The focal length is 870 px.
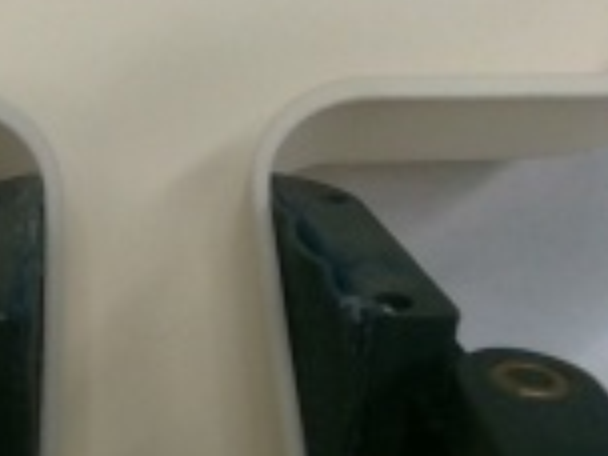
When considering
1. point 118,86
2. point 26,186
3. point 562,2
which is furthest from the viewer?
point 562,2

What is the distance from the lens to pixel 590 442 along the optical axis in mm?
65

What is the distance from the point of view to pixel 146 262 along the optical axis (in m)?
0.103

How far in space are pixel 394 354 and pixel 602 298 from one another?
0.305 feet

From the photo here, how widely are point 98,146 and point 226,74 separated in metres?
0.021

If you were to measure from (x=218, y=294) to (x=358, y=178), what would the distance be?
0.179 ft

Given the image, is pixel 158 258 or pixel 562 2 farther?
pixel 562 2

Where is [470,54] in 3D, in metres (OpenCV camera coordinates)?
(0.022, -0.024, 0.132)

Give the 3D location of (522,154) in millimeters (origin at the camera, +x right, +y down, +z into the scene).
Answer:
(27, -9, 124)

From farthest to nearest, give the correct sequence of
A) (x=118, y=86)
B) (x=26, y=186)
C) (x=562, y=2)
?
(x=562, y=2)
(x=118, y=86)
(x=26, y=186)

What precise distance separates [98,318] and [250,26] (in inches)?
1.95

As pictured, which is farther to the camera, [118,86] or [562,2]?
[562,2]

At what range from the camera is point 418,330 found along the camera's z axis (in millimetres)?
72

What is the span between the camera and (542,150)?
124 mm

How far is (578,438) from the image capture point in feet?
0.215

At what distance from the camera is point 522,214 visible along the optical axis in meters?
0.158

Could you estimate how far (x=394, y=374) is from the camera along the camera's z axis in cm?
7.2

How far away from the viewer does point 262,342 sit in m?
0.094

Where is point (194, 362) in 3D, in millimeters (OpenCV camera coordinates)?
(-13, 15, 99)

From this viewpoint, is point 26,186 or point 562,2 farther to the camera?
point 562,2

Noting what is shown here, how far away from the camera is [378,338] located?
71 millimetres

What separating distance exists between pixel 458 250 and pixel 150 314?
0.225 feet
